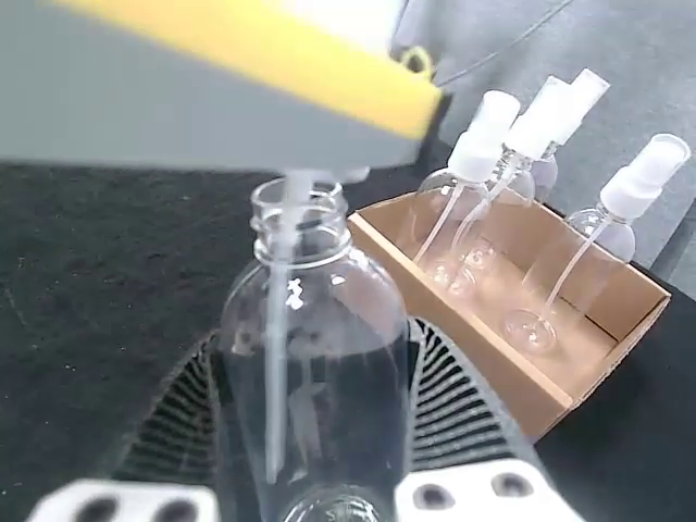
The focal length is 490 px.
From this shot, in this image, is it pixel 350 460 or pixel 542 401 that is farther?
pixel 542 401

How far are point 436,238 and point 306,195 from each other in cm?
19.5

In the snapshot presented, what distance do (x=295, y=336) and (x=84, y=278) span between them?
212 millimetres

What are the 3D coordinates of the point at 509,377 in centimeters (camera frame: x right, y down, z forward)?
(7.9, 5.8, 23.4)

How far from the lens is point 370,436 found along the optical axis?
120mm

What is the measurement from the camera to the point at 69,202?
1.028 ft

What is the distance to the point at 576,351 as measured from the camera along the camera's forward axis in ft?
1.05

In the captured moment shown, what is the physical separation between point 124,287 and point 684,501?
0.32m

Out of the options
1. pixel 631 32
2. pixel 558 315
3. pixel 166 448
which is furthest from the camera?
pixel 631 32

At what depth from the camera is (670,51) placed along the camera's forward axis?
1.797ft

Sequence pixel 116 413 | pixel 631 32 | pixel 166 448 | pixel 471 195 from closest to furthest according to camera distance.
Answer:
pixel 166 448 < pixel 116 413 < pixel 471 195 < pixel 631 32

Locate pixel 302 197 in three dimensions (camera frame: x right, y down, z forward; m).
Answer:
(-0.008, -0.012, 0.103)

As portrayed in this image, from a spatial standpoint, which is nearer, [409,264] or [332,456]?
[332,456]

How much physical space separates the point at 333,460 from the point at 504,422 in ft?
0.15

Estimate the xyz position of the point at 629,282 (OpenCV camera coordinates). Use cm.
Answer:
(18.5, 1.7, 32.0)

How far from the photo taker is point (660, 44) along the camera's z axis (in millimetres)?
549

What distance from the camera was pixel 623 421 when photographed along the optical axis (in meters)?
0.29

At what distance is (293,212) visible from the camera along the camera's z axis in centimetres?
10.4

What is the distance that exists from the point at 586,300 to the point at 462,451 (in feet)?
0.83

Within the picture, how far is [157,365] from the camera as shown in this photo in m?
0.24

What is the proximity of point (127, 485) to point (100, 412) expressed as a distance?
16.5cm

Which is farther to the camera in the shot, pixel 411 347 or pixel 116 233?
pixel 116 233

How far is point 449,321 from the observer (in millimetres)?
256
